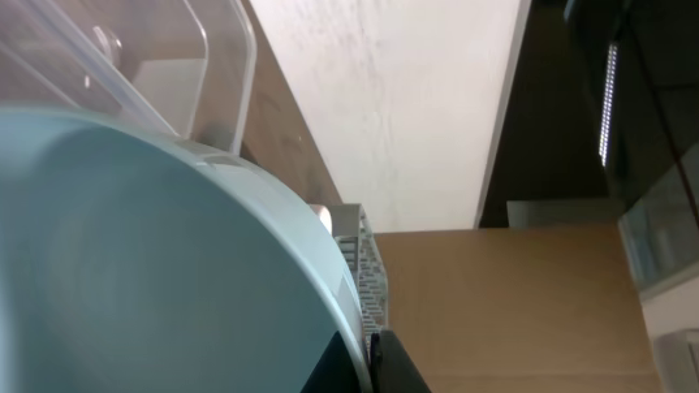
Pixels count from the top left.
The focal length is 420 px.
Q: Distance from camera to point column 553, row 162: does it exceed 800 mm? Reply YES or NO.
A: YES
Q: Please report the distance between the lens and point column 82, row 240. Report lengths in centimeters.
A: 11.6
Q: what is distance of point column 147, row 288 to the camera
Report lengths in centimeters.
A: 12.2
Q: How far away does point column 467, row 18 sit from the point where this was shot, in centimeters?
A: 57.4
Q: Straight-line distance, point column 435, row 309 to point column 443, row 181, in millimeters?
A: 396
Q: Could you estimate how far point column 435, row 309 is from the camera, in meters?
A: 1.176
